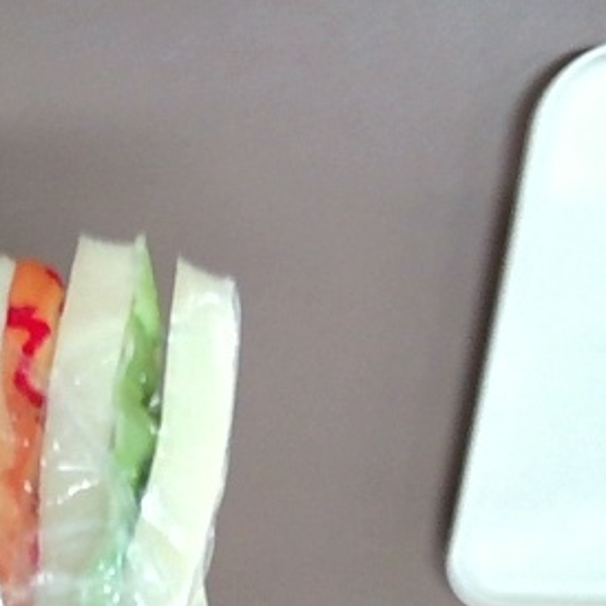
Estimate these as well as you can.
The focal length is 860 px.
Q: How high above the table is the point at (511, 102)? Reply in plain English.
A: Its height is 0.0cm.
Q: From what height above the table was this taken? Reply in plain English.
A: It's 37.2cm up.
